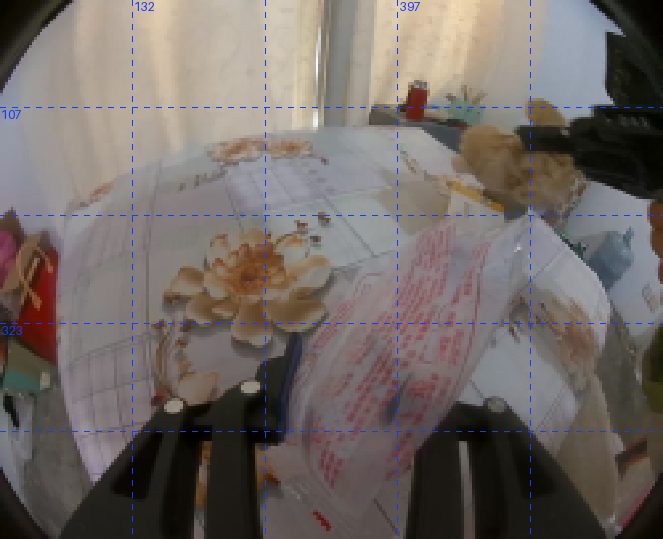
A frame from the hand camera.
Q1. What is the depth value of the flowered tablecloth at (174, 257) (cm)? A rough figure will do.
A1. Approximately 21 centimetres.

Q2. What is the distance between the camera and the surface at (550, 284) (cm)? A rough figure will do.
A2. Around 22 centimetres.

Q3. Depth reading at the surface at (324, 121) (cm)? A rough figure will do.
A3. I'd estimate 91 centimetres.

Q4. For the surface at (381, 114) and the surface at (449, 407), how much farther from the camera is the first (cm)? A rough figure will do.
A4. The gap is 90 centimetres.

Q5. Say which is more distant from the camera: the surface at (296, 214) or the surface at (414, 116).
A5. The surface at (414, 116) is further.

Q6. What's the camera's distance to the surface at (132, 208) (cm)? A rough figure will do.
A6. Its depth is about 25 centimetres.

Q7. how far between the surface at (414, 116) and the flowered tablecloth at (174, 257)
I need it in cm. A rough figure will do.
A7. Around 107 centimetres, point to point.

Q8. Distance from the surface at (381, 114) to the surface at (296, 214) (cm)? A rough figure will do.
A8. About 100 centimetres, straight-line.

